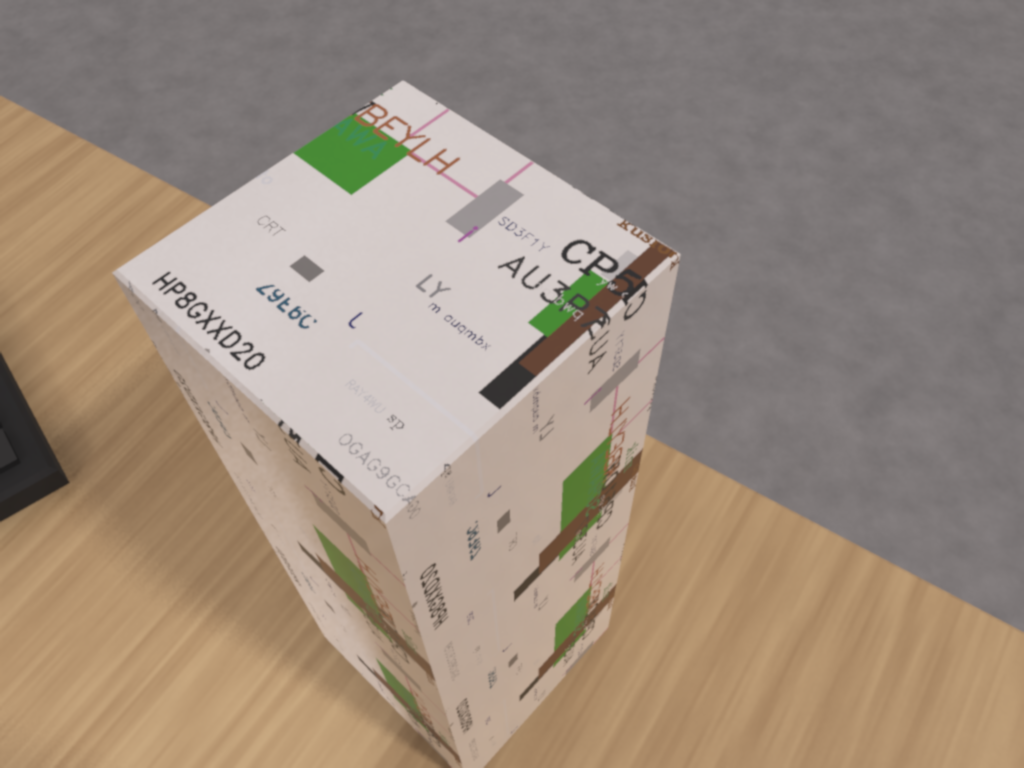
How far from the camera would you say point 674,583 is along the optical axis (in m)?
0.315

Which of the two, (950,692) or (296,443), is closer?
(296,443)

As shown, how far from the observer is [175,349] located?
156 mm

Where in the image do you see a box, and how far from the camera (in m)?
(424, 400), 0.136 m

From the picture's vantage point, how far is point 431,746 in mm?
286

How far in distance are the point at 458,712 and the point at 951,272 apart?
1535 mm

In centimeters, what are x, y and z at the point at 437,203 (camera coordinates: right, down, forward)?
(-1.3, -3.1, 15.9)

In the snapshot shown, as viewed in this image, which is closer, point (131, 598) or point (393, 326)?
point (393, 326)

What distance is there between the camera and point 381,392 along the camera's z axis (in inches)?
5.40

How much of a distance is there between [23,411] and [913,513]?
47.91 inches

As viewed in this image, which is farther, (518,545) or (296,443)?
(518,545)

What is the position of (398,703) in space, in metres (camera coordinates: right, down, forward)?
(-0.034, 0.096, 0.273)

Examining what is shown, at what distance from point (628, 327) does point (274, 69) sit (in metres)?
1.898

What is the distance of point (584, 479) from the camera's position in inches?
7.31

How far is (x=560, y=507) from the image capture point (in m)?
0.184

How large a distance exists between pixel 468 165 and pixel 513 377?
0.047 metres

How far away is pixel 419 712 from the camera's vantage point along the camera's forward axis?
24.8 centimetres

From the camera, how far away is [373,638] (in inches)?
8.52
